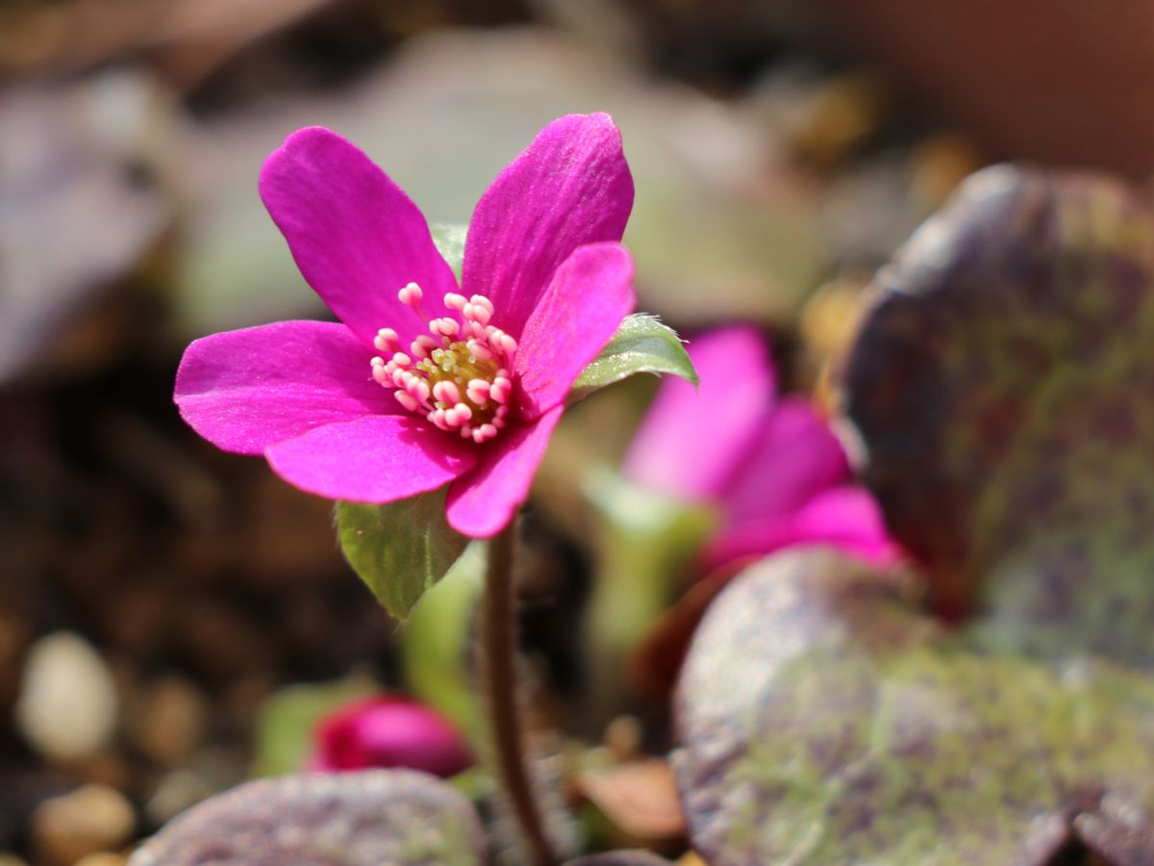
the pink flower bud at (388, 739)-the pink flower at (425, 325) closer to camera - The pink flower.
the rock at (65, 699) camera range - 12.6 cm.
point (1036, 483) depth - 10.9 cm.
point (776, 294) camera distance - 14.6 cm.
camera-to-pink petal at (546, 214) distance - 8.4 cm.
real distance the rock at (65, 699) to the pink flower bud at (388, 739) - 2.9 cm.
Euclidean distance the pink petal at (546, 214) to the pink flower at (425, 325) - 0.9 cm.
measured depth of point (458, 714) - 12.0 cm.
